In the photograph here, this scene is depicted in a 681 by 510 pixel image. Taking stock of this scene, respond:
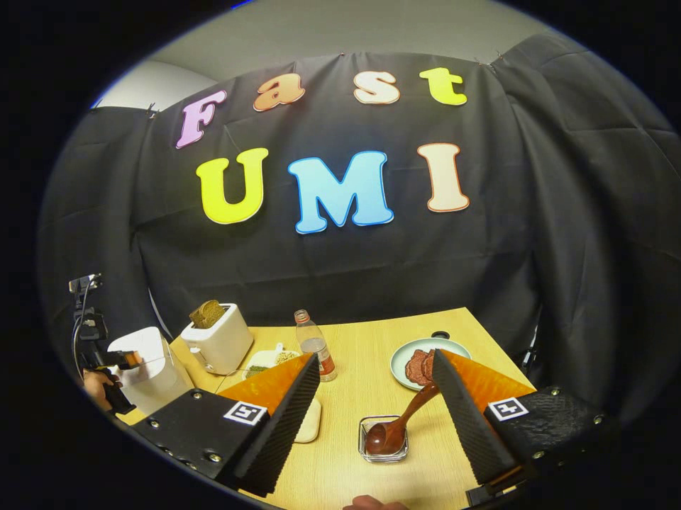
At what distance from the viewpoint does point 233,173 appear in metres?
0.787

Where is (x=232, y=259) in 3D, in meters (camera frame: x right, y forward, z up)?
(-0.436, 0.849, -0.019)

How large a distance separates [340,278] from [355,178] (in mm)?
413

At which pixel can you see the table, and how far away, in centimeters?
(372, 354), 57.0 centimeters

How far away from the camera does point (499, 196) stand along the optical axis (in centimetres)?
70.4

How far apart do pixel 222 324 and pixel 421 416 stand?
1.821ft

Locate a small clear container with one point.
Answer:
(382, 440)

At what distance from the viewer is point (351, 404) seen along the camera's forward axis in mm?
398

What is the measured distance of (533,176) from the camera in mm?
613

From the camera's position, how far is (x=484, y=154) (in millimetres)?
692

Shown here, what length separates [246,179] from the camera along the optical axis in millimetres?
788

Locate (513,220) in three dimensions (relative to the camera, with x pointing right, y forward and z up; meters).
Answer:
(0.668, 0.705, 0.160)

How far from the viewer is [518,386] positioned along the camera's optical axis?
0.067 metres

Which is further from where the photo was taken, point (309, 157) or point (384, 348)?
point (309, 157)

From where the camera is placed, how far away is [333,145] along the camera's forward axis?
75.4 centimetres

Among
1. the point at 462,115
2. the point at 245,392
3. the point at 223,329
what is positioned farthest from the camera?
the point at 462,115

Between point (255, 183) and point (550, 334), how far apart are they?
1.304 m

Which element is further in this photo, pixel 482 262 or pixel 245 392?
pixel 482 262

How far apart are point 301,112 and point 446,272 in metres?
0.909
